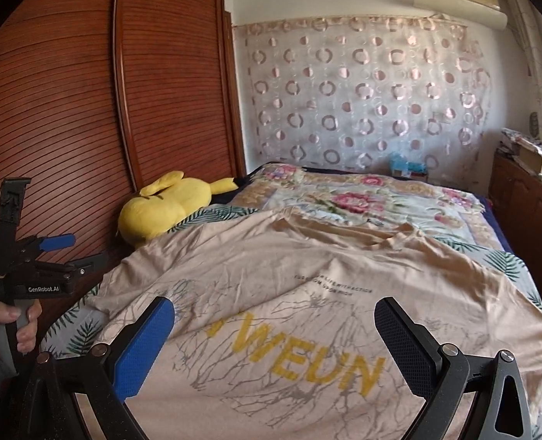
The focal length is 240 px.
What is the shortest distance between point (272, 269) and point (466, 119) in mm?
2030

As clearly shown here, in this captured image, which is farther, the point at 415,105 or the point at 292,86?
the point at 292,86

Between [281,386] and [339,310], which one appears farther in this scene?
[339,310]

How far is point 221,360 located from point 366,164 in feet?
6.634

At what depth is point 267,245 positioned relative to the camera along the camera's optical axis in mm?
366

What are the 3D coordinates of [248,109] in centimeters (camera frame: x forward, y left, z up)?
(214.6, 22.0, 108.5)

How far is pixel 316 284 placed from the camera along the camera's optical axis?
283mm

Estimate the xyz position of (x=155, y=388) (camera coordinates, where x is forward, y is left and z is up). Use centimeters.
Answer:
(17.0, 11.5, -16.3)

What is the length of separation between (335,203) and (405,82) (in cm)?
133.4

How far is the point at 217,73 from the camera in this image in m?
1.132

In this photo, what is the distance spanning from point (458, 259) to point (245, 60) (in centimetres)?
234.4

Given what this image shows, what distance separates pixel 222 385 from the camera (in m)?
0.177

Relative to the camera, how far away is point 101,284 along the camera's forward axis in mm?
316

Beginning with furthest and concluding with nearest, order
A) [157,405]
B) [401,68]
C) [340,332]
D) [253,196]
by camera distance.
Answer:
[401,68], [253,196], [340,332], [157,405]

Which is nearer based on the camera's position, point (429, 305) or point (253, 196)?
point (429, 305)

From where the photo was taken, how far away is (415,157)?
1.673m

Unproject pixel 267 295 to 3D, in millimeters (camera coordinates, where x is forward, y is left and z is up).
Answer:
(277, 4, -90)

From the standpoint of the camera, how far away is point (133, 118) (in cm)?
76.3

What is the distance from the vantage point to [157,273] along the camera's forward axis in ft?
1.086

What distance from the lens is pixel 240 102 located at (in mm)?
2138

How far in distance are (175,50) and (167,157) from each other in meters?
0.527

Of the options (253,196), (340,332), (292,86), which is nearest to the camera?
(340,332)

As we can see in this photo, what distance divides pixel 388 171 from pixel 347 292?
74.71 inches
